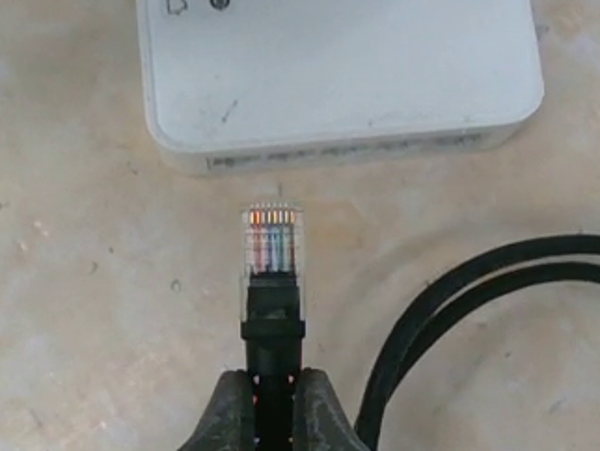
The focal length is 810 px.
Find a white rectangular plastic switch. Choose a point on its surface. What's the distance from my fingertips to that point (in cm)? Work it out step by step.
Where the fingertips would meet: pixel (282, 389), depth ≈ 14.9 cm
White rectangular plastic switch: pixel (340, 43), depth ≈ 20.8 cm
Ahead = object depth - fingertip depth = 20.8 - 14.9 = 5.9 cm
Right of the fingertips ≈ 1.3 cm
Down from the fingertips ≈ -8.1 cm
Total distance = sqrt(ahead^2 + right^2 + down^2) = sqrt(5.9^2 + 1.3^2 + (-8.1)^2) = 10.1 cm
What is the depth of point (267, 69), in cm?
20.6
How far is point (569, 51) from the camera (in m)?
0.236
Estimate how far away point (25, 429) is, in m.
0.212
